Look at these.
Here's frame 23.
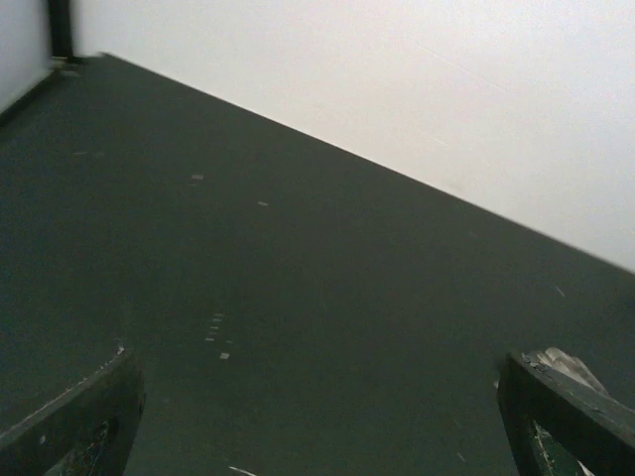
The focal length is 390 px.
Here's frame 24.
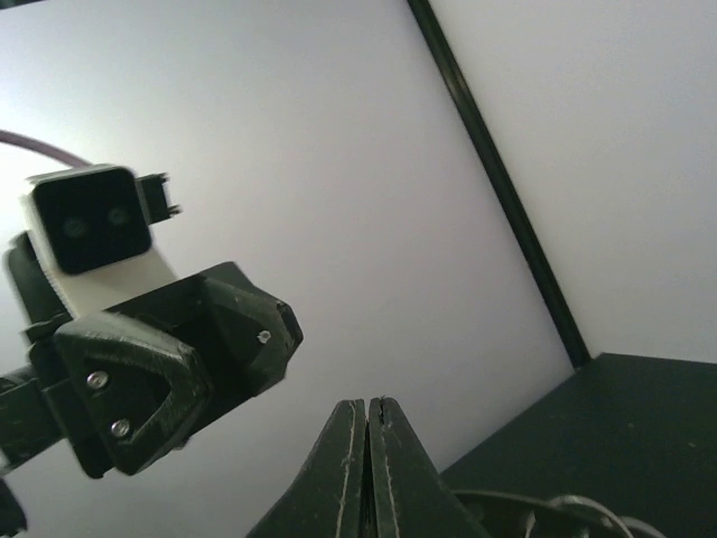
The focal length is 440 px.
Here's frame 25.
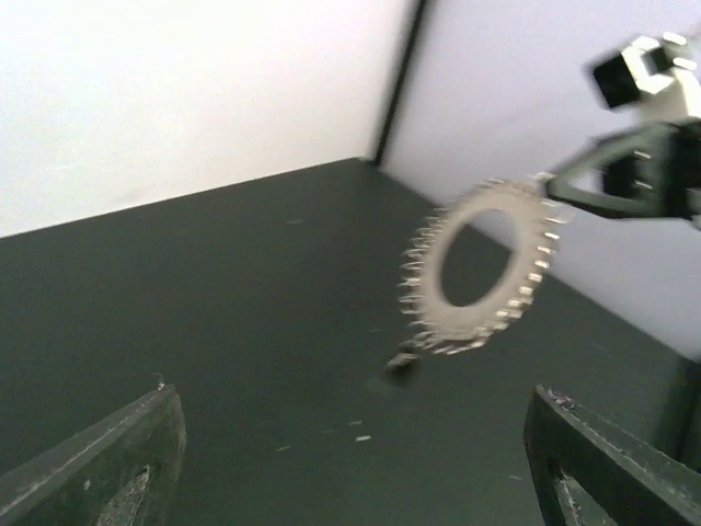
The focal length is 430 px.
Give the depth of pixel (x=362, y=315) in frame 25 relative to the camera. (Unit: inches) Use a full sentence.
Along the camera's viewing axis, pixel (x=362, y=315) in frame 25 is 22.3 inches out.
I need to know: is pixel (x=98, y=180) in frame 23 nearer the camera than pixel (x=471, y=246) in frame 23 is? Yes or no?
yes
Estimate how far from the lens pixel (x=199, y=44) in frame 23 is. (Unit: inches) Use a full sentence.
Pixel (x=199, y=44) in frame 23 lies at roughly 21.2 inches from the camera.
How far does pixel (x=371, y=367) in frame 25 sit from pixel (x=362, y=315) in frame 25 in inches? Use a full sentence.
Pixel (x=371, y=367) in frame 25 lies at a distance from pixel (x=362, y=315) in frame 25 of about 3.4 inches.
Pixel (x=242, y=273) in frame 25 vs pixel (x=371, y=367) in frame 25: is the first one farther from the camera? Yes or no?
yes
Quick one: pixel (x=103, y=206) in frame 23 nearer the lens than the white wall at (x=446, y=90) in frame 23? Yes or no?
yes
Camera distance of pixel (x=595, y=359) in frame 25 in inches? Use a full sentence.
Pixel (x=595, y=359) in frame 25 appears at a camera distance of 23.7 inches.
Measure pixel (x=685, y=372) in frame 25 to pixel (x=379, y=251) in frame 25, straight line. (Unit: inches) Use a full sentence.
Going straight from pixel (x=685, y=372) in frame 25 to pixel (x=379, y=251) in frame 25 covers 19.1 inches.
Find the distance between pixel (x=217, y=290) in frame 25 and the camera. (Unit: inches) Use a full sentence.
From the lens, pixel (x=217, y=290) in frame 25 is about 21.4 inches away.
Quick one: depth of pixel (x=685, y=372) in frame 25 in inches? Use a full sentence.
Looking through the camera, pixel (x=685, y=372) in frame 25 is about 24.7 inches away.
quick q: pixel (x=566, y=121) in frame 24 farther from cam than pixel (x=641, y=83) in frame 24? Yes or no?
yes
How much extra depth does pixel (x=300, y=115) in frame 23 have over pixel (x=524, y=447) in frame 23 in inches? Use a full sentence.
Pixel (x=300, y=115) in frame 23 sits deeper in the scene than pixel (x=524, y=447) in frame 23, by 20.5 inches.
